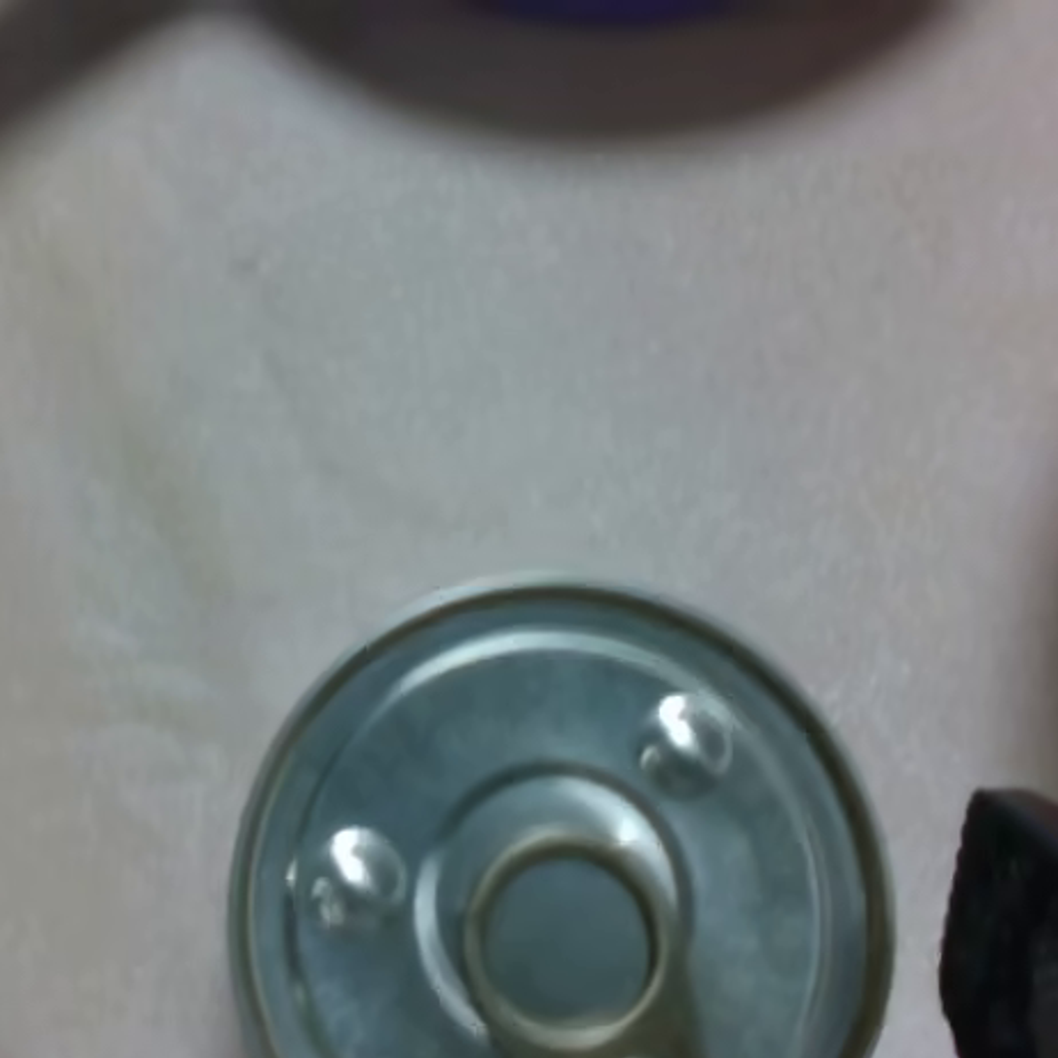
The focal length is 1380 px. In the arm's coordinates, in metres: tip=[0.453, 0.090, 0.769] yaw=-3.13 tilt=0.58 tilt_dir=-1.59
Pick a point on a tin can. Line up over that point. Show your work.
Tin can: at (562, 850)
Where the gripper would land: (406, 902)
Gap right in the image ≈ 0.016 m
Gap up in the image ≈ 0.005 m
Image right, in the arm's axes = (cos(yaw), sin(yaw)) = (cos(-3.13), sin(-3.13)) = (-1.000, -0.012)
Image up, in the arm's axes = (-sin(yaw), cos(yaw)) = (0.012, -1.000)
Move = gap right * image right + gap up * image up = 0.016 * (-1.000, -0.012) + 0.005 * (0.012, -1.000) = (-0.016, -0.005) m
Goal = tip + move = (0.453, 0.090) + (-0.016, -0.005) = (0.437, 0.085) m
Length of the move = sqrt((-0.016)^2 + (-0.005)^2) = 0.017 m
Lined up before moving (within 0.02 m)? 0.017 < 0.02, so yes
